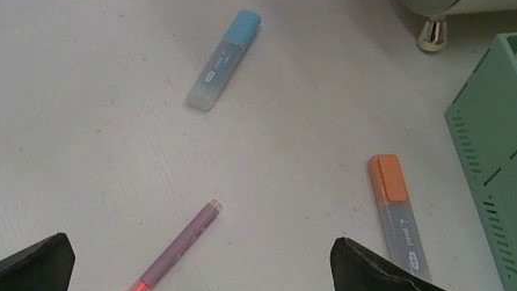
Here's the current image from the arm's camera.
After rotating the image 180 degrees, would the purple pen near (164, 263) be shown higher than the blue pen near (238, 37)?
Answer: yes
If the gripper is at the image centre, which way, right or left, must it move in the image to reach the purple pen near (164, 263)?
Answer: left
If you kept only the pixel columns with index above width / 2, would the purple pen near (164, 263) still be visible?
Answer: no
